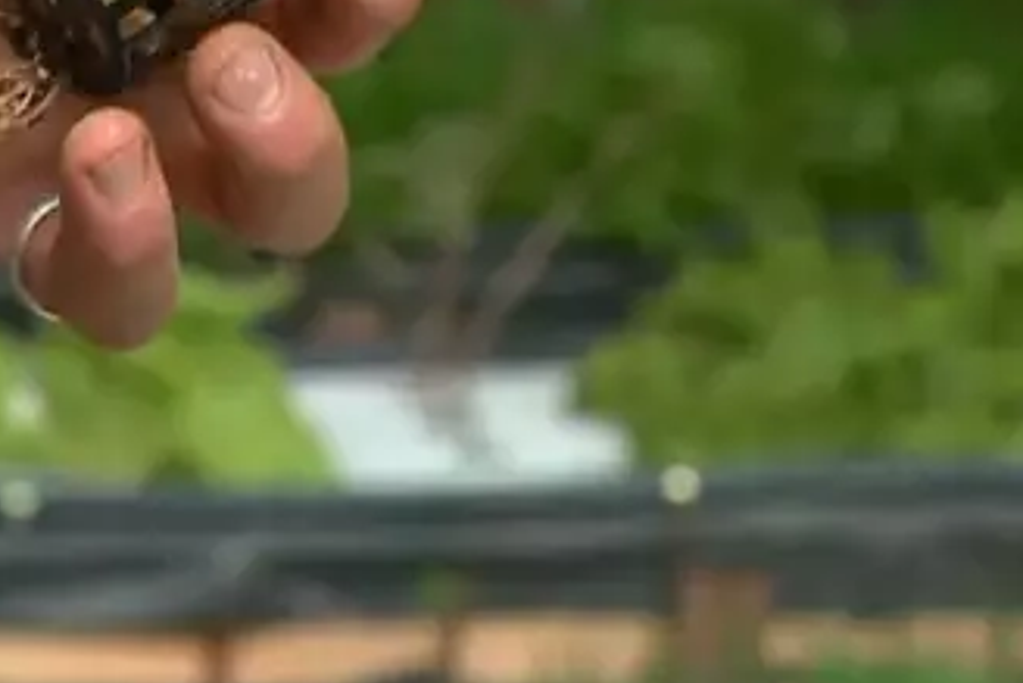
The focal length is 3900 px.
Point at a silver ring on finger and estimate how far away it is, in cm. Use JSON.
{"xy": [20, 257], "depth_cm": 61.6}
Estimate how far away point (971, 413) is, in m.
0.89
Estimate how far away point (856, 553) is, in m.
0.84
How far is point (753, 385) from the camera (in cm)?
91.9
